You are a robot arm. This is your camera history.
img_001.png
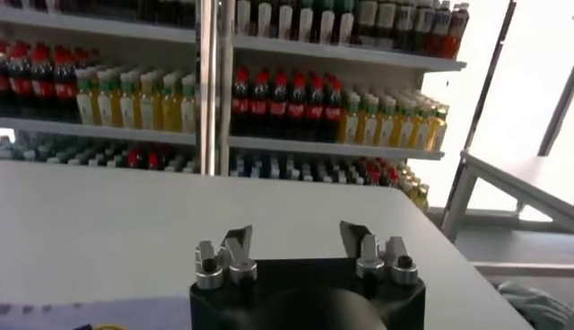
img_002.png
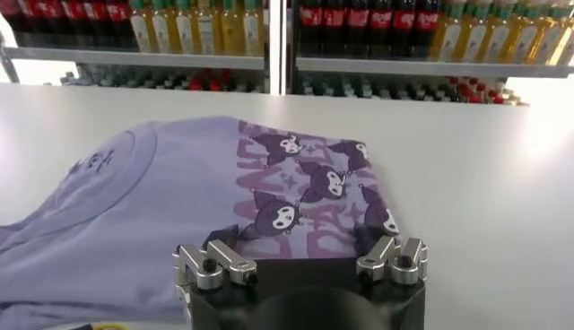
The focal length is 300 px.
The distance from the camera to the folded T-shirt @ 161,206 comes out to 10 inches.
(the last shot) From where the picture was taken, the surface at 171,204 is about 10 inches away.
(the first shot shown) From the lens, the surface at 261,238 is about 17 inches away.
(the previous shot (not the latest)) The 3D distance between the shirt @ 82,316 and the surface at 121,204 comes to 9 inches.
